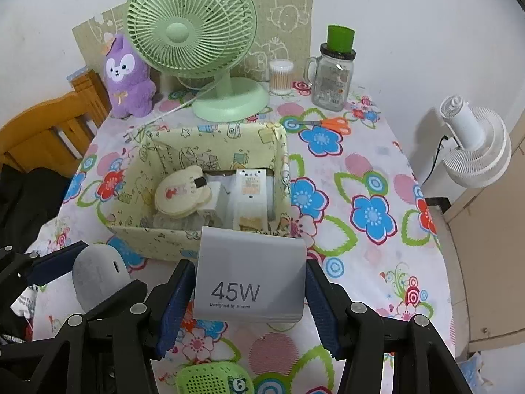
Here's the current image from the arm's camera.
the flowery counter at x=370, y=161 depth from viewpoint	361 millimetres.
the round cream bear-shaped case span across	77 millimetres.
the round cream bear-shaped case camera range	287 millimetres.
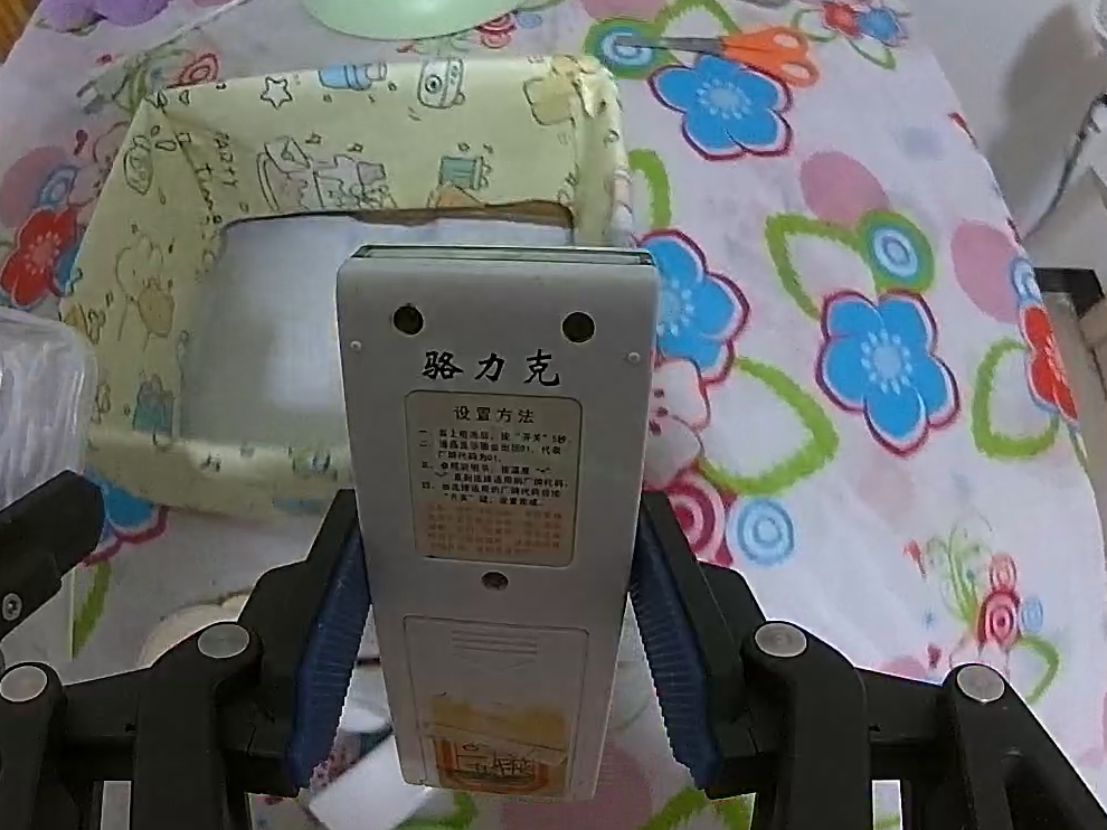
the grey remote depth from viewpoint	101 millimetres.
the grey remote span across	42 millimetres.
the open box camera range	254 millimetres.
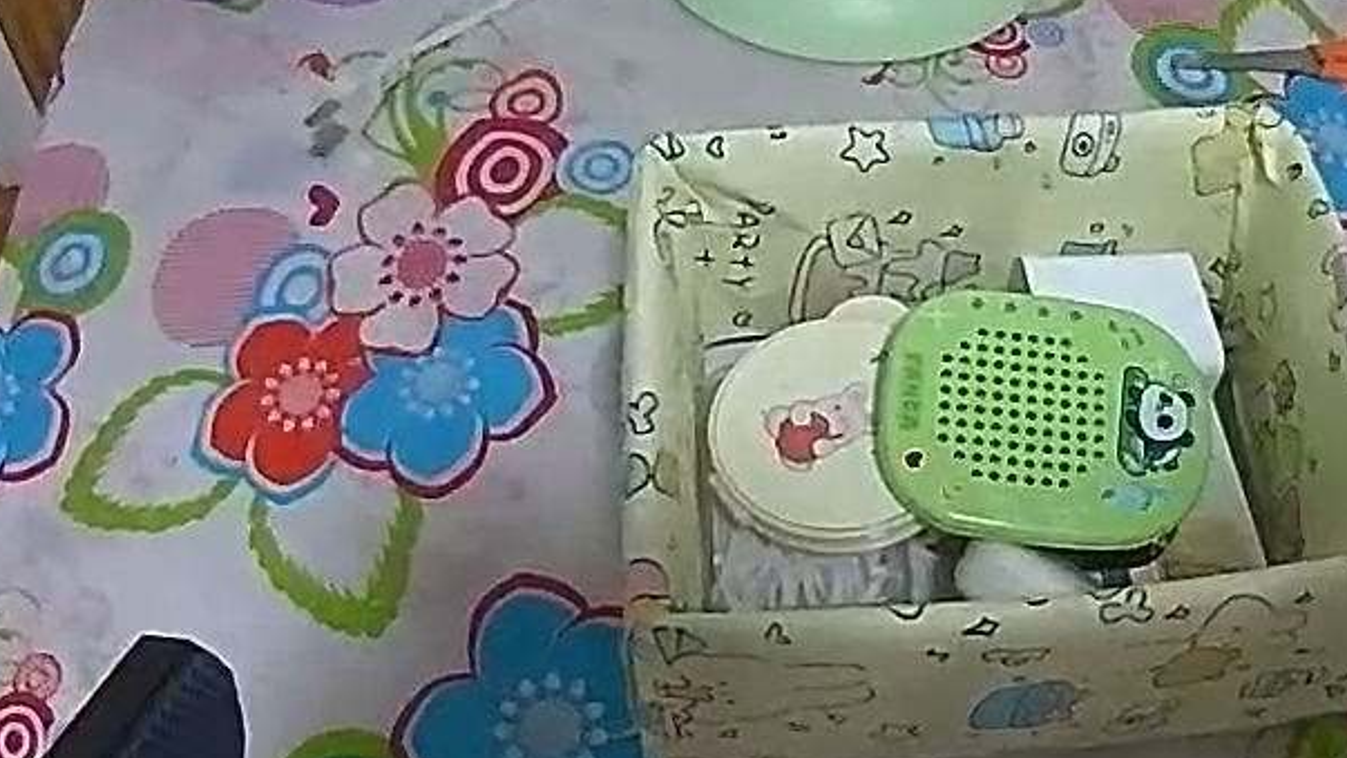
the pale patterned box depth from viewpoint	312 millimetres.
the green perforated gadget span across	96 millimetres.
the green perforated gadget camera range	367 millimetres.
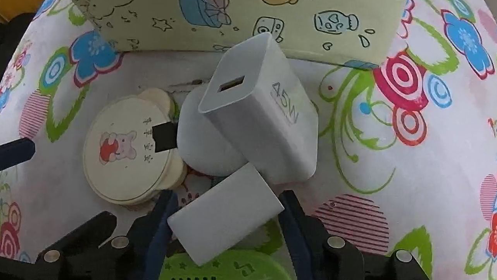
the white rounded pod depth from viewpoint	125 millimetres.
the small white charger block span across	25 millimetres.
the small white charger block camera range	95 millimetres.
